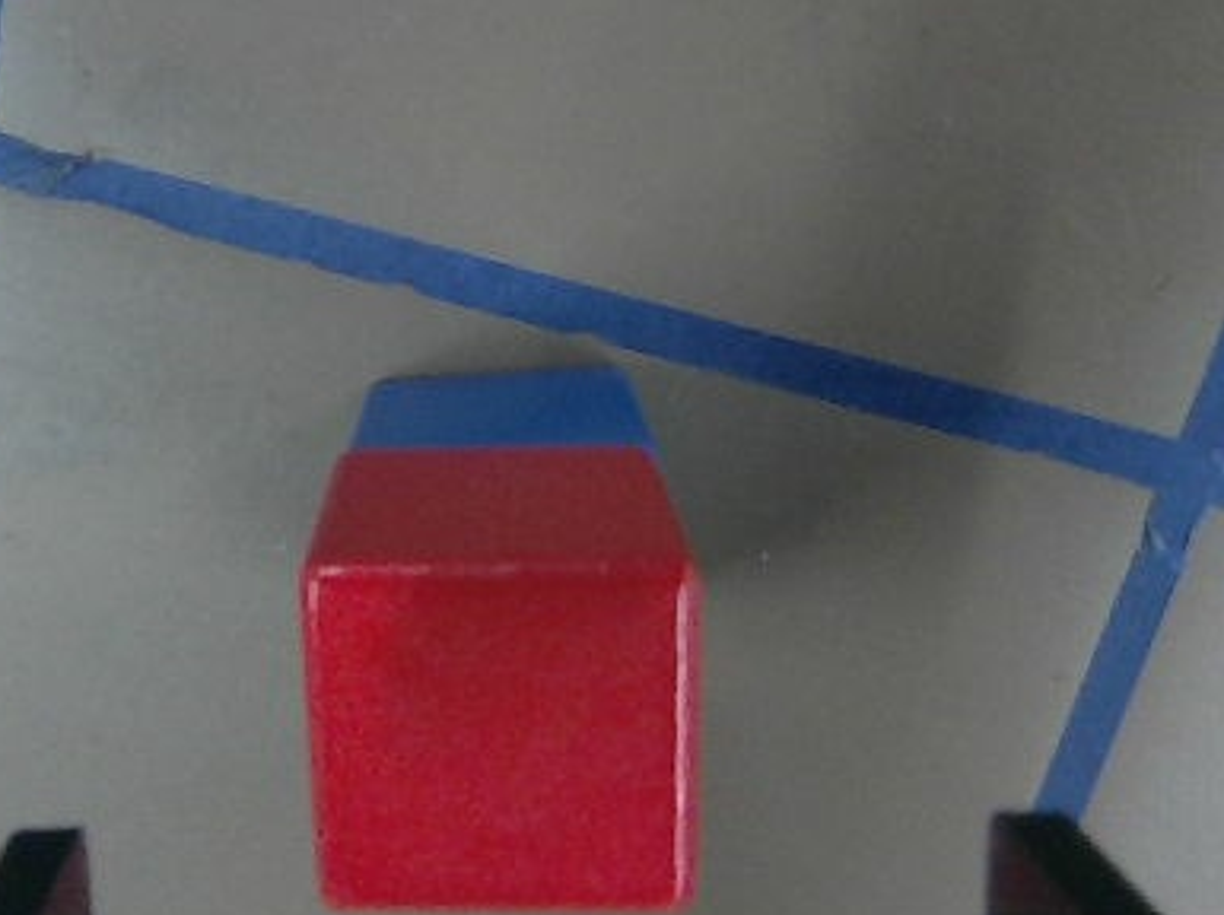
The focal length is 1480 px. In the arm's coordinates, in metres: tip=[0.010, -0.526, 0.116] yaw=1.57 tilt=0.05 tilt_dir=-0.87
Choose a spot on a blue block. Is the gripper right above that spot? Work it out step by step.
Blue block: pixel (551, 408)
Where the gripper would land: (522, 748)
Error right in the image ≈ 0.007 m
Error up in the image ≈ 0.030 m
Image right, in the arm's axes = (cos(yaw), sin(yaw)) = (cos(1.57), sin(1.57)) = (0.001, 1.000)
Image up, in the arm's axes = (-sin(yaw), cos(yaw)) = (-1.000, 0.001)
Move = error right × image right + error up × image up = 0.007 × (0.001, 1.000) + 0.030 × (-1.000, 0.001) = (-0.030, 0.007) m
New position = tip + move = (0.010, -0.526) + (-0.030, 0.007) = (-0.020, -0.519) m
Distance to move = √((-0.030)² + 0.007²) = 0.031 m
Lined up (within 0.02 m)? 0.031 ≥ 0.02, so no
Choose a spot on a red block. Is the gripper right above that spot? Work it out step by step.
Red block: pixel (500, 592)
Where the gripper would land: (522, 748)
Error right in the image ≈ -0.003 m
Error up in the image ≈ 0.020 m
Image right, in the arm's axes = (cos(yaw), sin(yaw)) = (cos(1.57), sin(1.57)) = (0.001, 1.000)
Image up, in the arm's axes = (-sin(yaw), cos(yaw)) = (-1.000, 0.001)
Move = error right × image right + error up × image up = -0.003 × (0.001, 1.000) + 0.020 × (-1.000, 0.001) = (-0.020, -0.003) m
New position = tip + move = (0.010, -0.526) + (-0.020, -0.003) = (-0.010, -0.529) m
Distance to move = √((-0.020)² + (-0.003)²) = 0.02022 m
Lined up (within 0.02 m)? 0.02022 ≥ 0.02, so no
